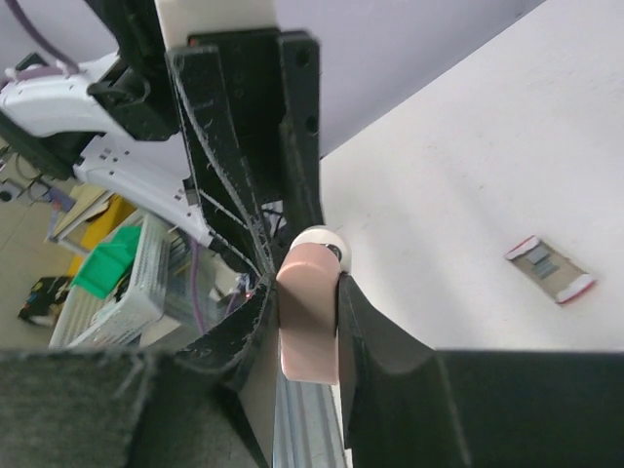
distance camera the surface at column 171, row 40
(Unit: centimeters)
About 18.1 cm from the camera.
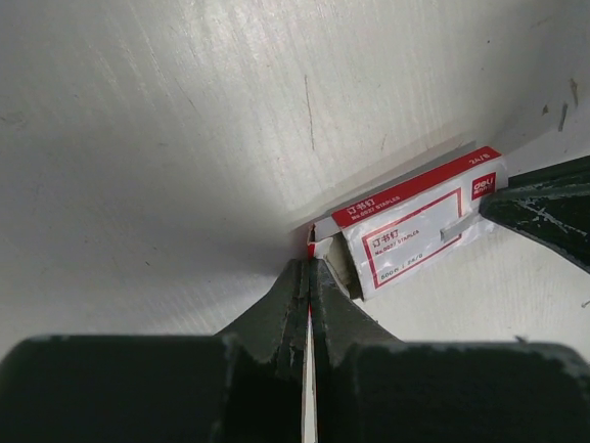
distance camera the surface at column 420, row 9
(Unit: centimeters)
About 12.3 cm from the camera.
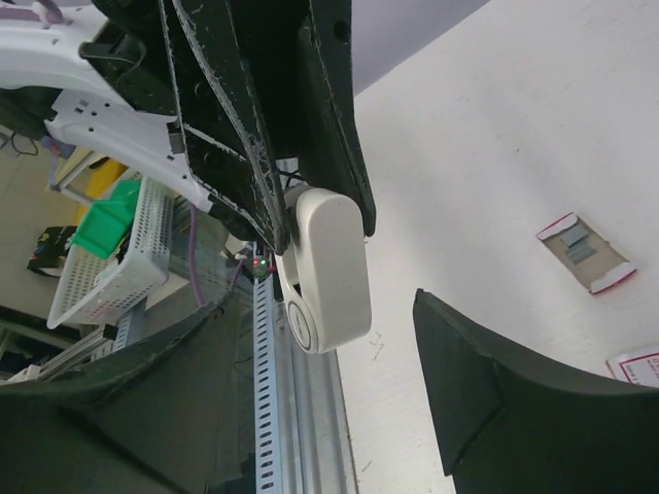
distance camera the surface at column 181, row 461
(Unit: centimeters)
About 8.8 cm from the camera.
